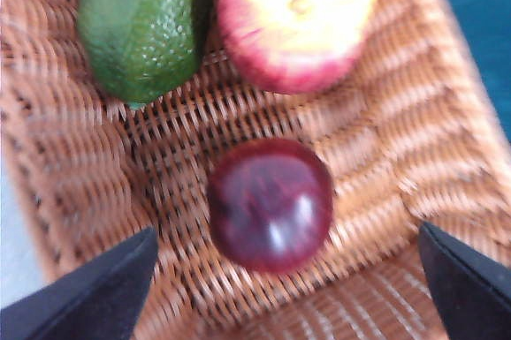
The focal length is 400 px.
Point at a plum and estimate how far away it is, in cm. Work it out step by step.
Position in the image: (270, 204)
Edges: (270, 139), (270, 272)
Size in pixels = 272 - 139 = 133 px
Physical size ≈ 5.5 cm
Depth = focal length × physical size / size in pixels = 400 × 5.5 / 133 = 16.5 cm
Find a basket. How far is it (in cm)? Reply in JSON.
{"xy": [371, 193], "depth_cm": 22.7}
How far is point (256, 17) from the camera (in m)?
0.160
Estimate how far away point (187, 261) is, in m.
0.212
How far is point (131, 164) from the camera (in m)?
0.209
